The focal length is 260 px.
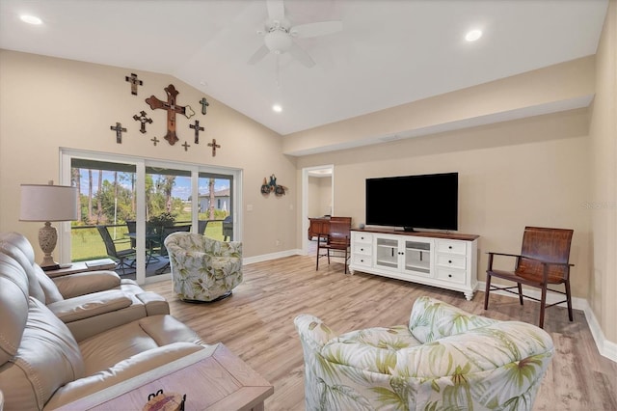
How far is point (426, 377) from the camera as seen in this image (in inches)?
27.7

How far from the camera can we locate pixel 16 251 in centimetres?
159

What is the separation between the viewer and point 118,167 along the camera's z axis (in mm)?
3883

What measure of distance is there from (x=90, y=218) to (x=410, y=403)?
4513 mm

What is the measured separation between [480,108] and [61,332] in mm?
4400

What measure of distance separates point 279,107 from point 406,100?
7.13ft

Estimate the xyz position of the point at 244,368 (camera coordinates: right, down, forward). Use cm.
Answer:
(-26, 65, 103)

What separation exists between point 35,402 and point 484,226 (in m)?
4.50

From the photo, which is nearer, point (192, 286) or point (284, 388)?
point (284, 388)

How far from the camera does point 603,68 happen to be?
2.30 metres

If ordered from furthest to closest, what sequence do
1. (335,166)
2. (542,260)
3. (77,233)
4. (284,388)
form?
(335,166) > (77,233) > (542,260) > (284,388)

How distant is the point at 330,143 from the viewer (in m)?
4.98

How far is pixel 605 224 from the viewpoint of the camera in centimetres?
222

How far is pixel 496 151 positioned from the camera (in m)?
3.62

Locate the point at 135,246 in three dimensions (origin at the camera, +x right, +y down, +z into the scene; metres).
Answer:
(-2.71, 0.64, 4.03)

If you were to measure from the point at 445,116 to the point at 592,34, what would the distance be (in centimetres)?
144

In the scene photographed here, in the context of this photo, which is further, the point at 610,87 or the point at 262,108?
the point at 262,108

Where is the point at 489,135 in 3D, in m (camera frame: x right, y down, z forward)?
(2.59, -1.00, 3.67)

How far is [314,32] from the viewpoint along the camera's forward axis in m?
2.46

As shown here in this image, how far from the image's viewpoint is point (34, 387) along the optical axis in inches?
31.8

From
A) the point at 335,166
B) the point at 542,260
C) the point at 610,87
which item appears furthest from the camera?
the point at 335,166

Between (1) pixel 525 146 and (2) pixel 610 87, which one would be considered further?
(1) pixel 525 146

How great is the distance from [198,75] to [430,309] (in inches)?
177
